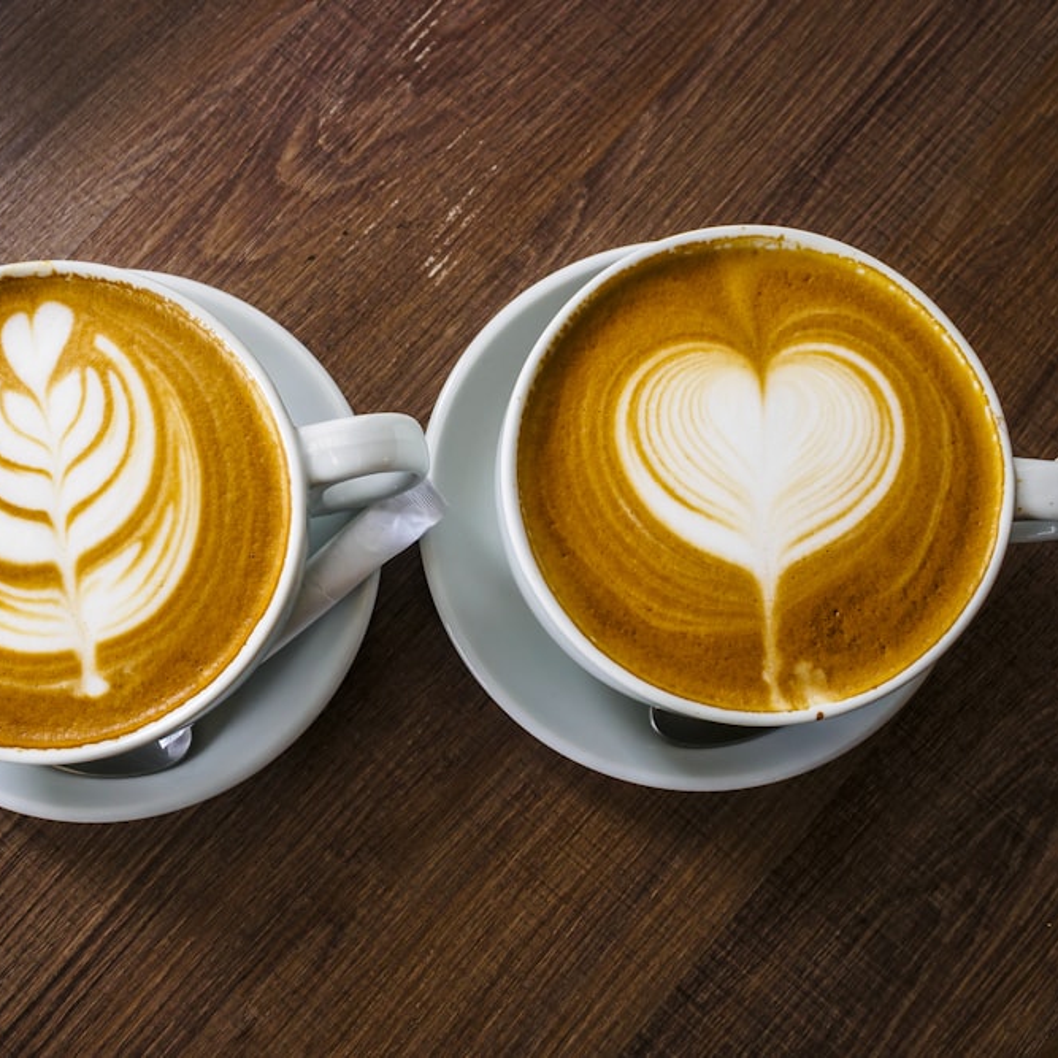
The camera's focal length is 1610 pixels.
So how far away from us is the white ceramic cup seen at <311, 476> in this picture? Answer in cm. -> around 35.3 centimetres
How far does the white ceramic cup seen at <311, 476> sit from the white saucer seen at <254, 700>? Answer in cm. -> around 7.3 centimetres
